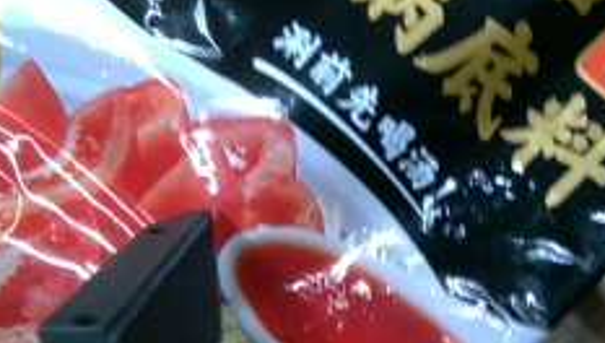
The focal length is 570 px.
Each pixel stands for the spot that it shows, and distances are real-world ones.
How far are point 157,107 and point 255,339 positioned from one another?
4.1 centimetres

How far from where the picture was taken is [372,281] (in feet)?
0.284

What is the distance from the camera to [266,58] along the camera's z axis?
0.355 feet

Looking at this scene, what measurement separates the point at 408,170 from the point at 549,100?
2.8cm

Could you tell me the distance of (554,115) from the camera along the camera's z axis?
0.315 ft

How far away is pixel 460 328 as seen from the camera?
93mm

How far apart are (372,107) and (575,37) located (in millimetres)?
38

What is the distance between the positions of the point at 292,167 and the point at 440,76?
1.24 inches

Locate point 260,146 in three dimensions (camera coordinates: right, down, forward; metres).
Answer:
(-0.007, -0.004, 0.105)

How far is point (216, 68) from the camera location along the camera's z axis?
108mm

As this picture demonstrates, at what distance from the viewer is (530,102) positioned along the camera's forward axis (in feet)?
0.321

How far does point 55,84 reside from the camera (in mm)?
101

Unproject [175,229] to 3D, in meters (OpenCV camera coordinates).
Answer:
(-0.019, 0.009, 0.087)

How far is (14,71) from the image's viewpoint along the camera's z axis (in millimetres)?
103

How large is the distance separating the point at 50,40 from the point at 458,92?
0.072m

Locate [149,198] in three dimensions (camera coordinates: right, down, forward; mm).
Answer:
(-24, 5, 96)

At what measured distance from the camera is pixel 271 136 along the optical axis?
0.106 meters

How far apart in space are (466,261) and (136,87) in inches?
2.56
